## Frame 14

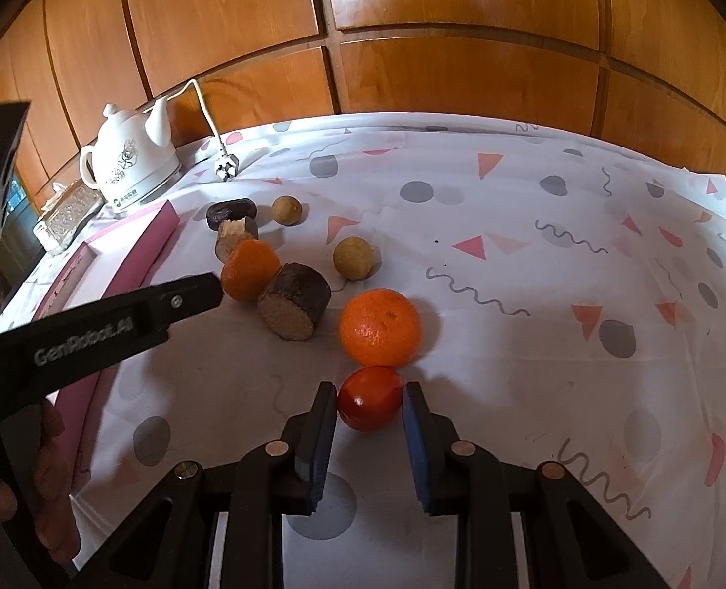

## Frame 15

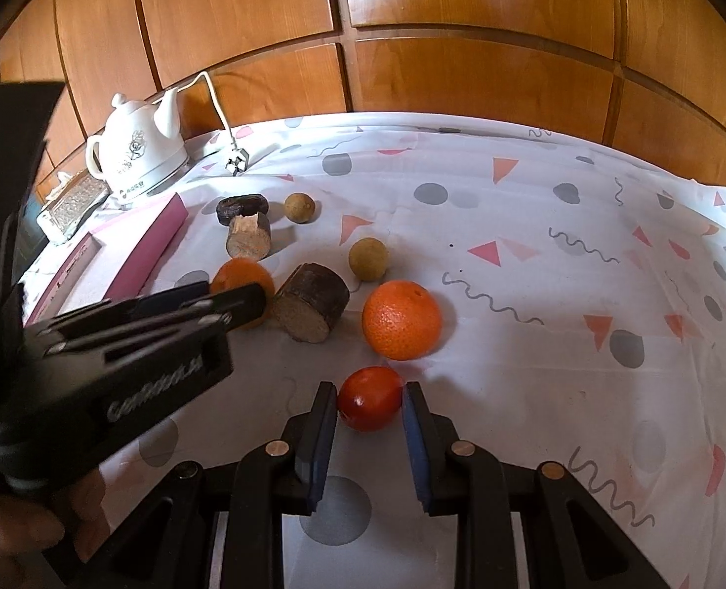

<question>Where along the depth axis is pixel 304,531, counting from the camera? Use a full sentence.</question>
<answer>The depth of pixel 304,531 is 9.4 cm.</answer>
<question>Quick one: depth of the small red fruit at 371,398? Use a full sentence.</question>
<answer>The small red fruit at 371,398 has a depth from the camera of 11.1 cm.</answer>
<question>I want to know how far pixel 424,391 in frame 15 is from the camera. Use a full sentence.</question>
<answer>From where the picture was taken, pixel 424,391 in frame 15 is about 13.6 cm away.</answer>
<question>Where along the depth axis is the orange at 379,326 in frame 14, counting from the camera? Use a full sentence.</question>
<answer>The orange at 379,326 in frame 14 sits 12.6 cm from the camera.</answer>
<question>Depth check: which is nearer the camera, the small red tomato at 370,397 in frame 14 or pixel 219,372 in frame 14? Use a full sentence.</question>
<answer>Between the small red tomato at 370,397 in frame 14 and pixel 219,372 in frame 14, the lens is nearest to the small red tomato at 370,397 in frame 14.</answer>
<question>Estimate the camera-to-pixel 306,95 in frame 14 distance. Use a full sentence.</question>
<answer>Pixel 306,95 in frame 14 sits 38.1 cm from the camera.</answer>
